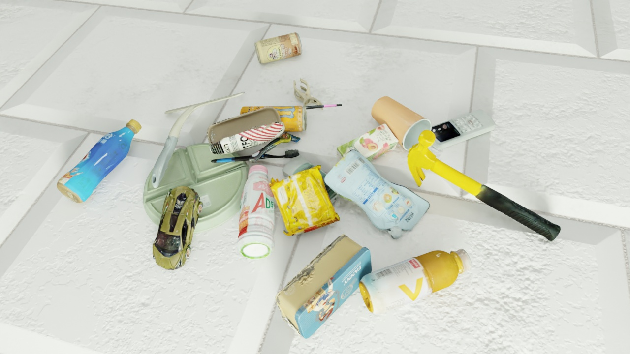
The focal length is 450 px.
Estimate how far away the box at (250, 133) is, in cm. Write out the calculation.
Opposite edges: (210, 149), (284, 124)
Actual size across the view ≈ 16.5 cm
Size in pixels = √((284 - 210)² + (149 - 124)²) = 78 px
Depth = focal length × actual size / size in pixels = 450 × 16.5 / 78 = 95.2 cm
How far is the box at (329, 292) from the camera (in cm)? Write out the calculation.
Opposite edges: (366, 247), (289, 324)
Actual size across the view ≈ 18.2 cm
Size in pixels = √((366 - 289)² + (324 - 247)²) = 109 px
Depth = focal length × actual size / size in pixels = 450 × 18.2 / 109 = 75.1 cm
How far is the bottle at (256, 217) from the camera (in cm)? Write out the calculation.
Opposite edges: (259, 164), (255, 259)
Actual size across the view ≈ 18.2 cm
Size in pixels = √((259 - 255)² + (259 - 164)²) = 95 px
Depth = focal length × actual size / size in pixels = 450 × 18.2 / 95 = 86.2 cm
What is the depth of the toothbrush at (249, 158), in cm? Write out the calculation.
Opposite edges: (212, 159), (299, 153)
Actual size across the view ≈ 18.5 cm
Size in pixels = √((299 - 212)² + (159 - 153)²) = 87 px
Depth = focal length × actual size / size in pixels = 450 × 18.5 / 87 = 95.7 cm
